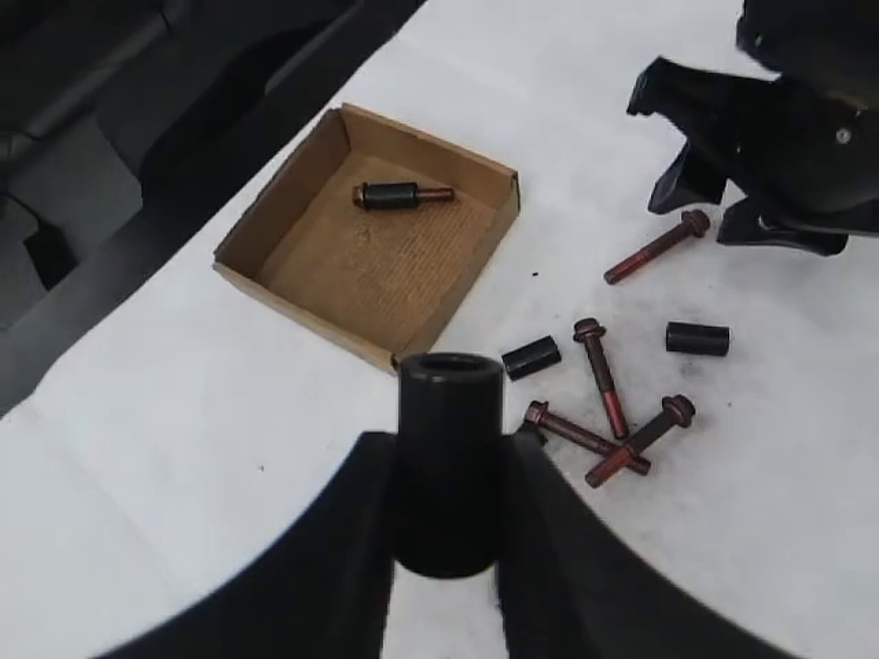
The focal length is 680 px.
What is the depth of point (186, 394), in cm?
47.0
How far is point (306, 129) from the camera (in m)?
0.540
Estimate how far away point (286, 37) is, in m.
1.035
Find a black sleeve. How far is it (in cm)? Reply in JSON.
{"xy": [448, 412], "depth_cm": 10.4}
